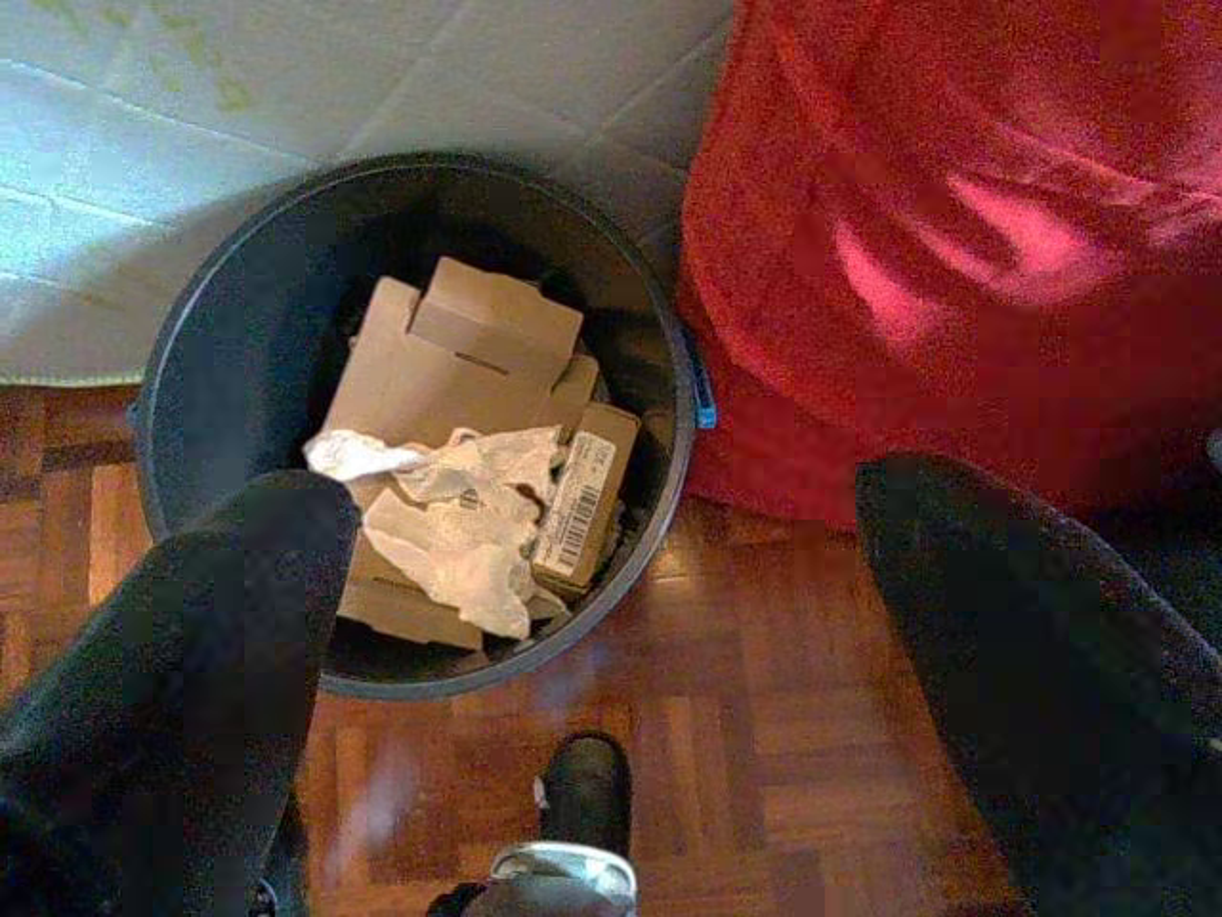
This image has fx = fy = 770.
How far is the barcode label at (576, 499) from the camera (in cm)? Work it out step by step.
Real span ~ 9.8 cm
Opposite edges: (551, 570), (599, 439)
Span in the image = sqrt((599 - 551)**2 + (570 - 439)**2) = 140 px
Depth = focal length * real span / span in the image = 770 * 9.8 / 140 = 53.9 cm
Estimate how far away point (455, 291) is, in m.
0.513
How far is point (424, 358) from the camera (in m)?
0.554
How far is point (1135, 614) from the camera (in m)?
0.063
